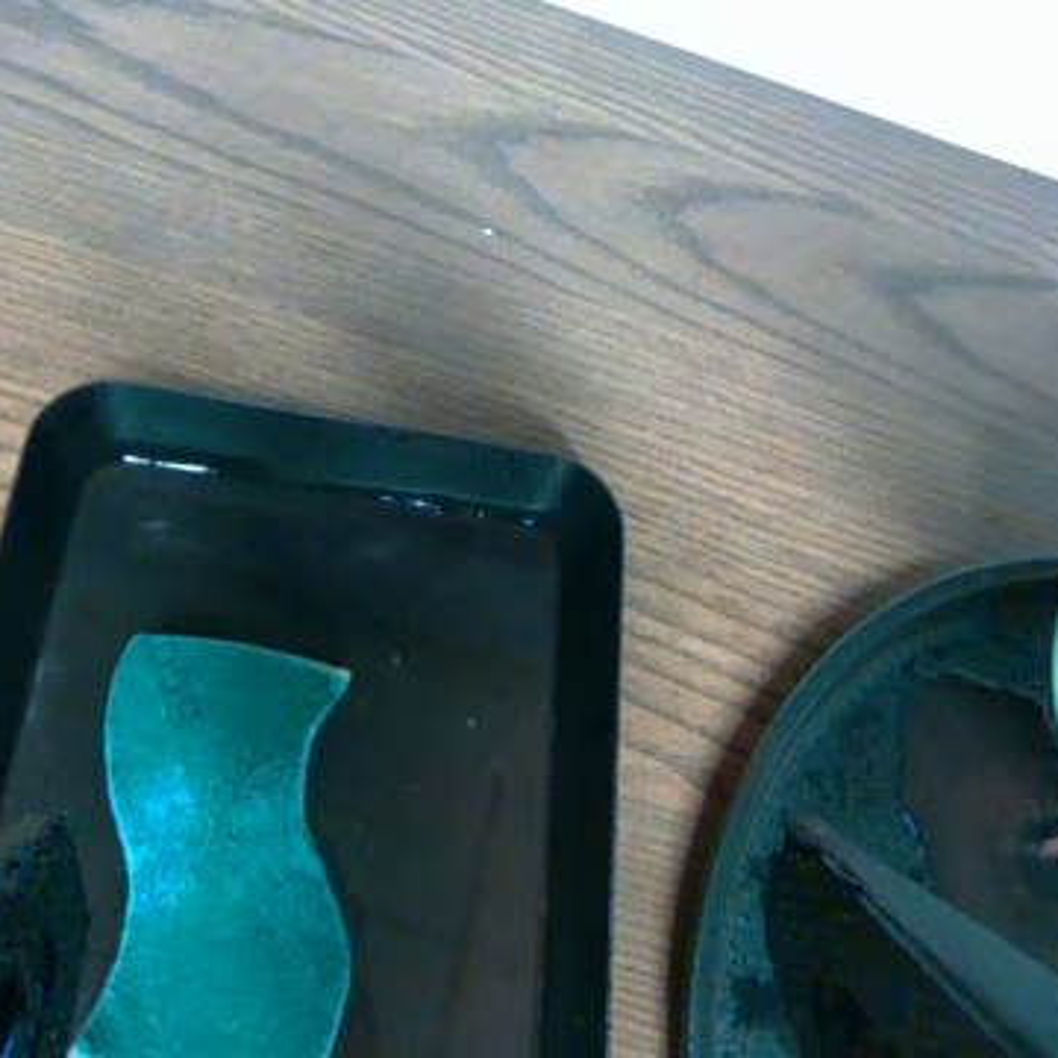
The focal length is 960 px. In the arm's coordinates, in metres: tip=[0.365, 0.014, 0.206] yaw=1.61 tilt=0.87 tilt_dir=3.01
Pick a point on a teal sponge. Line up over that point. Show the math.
Teal sponge: pixel (233, 839)
Going straight down, the gripper lands at: (294, 904)
Error right in the picture: about -0.018 m
Error up in the picture: about 0.018 m
Picture right, in the arm's axes = (cos(yaw), sin(yaw)) = (cos(1.61), sin(1.61)) = (-0.039, 0.999)
Picture up, in the arm's axes = (-sin(yaw), cos(yaw)) = (-0.999, -0.039)
Move = error right * picture right + error up * picture up = -0.018 * (-0.039, 0.999) + 0.018 * (-0.999, -0.039) = (-0.017, -0.019) m
Goal = tip + move = (0.365, 0.014) + (-0.017, -0.019) = (0.348, -0.005) m
Length of the move = sqrt((-0.017)^2 + (-0.019)^2) = 0.025 m
Lined up already (within 0.02 m)? 0.025 >= 0.02, so no
